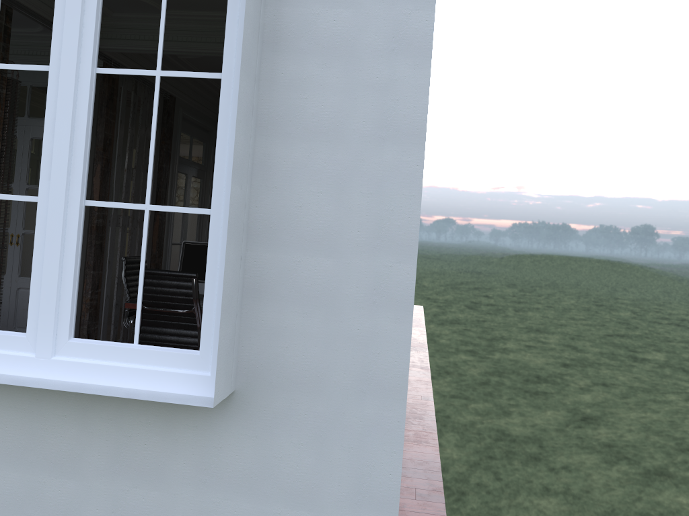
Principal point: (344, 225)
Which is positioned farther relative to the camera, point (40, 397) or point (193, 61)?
point (193, 61)

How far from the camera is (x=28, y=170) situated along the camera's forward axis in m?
5.70

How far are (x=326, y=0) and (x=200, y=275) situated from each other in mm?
2867

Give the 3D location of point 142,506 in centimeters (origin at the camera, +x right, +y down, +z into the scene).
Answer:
(-84, 117, 247)

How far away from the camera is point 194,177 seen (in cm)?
764

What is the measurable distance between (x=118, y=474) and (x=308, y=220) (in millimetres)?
1330

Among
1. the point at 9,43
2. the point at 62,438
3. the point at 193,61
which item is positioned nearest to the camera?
the point at 62,438

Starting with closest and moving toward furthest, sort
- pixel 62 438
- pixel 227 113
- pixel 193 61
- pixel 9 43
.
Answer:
pixel 227 113 < pixel 62 438 < pixel 9 43 < pixel 193 61

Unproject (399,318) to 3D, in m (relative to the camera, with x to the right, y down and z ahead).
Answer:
(0.22, 0.37, 2.37)

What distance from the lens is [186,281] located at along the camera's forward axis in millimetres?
4128

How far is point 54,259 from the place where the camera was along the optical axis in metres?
2.41

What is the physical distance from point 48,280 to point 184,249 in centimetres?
240

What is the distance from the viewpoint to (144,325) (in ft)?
13.9

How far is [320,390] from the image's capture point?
2.40m

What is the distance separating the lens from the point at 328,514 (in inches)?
93.6

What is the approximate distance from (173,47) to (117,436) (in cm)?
340

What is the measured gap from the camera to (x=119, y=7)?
464 centimetres

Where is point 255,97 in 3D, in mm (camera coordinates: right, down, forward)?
(-363, -518, 2425)

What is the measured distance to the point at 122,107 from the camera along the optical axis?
569 cm

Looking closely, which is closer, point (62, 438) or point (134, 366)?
point (134, 366)

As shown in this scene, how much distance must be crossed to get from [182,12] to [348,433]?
358cm

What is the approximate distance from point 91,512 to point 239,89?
6.11ft
